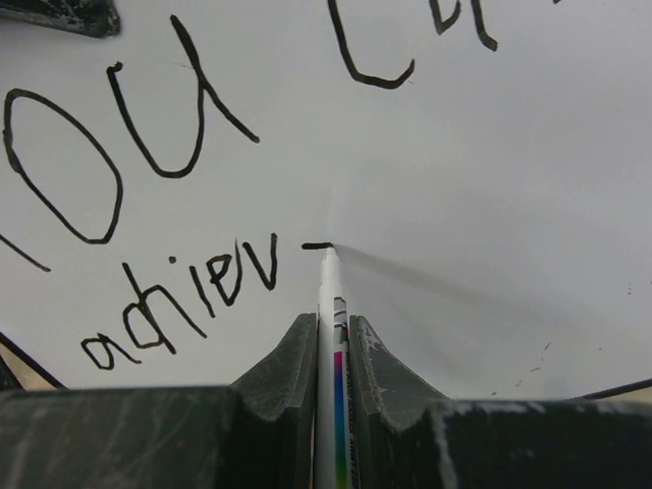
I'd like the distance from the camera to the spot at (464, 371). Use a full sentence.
The distance between the lens and the spot at (464, 371) is 23.2 centimeters.

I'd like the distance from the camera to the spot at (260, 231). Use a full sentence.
The distance between the lens and the spot at (260, 231) is 19.3 centimeters.

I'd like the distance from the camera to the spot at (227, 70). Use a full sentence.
The distance between the lens and the spot at (227, 70) is 15.8 centimeters.

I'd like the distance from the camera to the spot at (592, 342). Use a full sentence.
The distance between the lens and the spot at (592, 342) is 21.7 centimeters.

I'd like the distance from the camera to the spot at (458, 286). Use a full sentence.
The distance between the lens and the spot at (458, 286) is 20.3 centimeters.

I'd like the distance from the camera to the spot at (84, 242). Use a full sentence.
The distance between the lens and the spot at (84, 242) is 20.1 centimeters.

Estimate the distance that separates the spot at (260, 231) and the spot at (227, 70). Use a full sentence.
The direct distance between the spot at (260, 231) and the spot at (227, 70) works out to 6.7 centimeters.

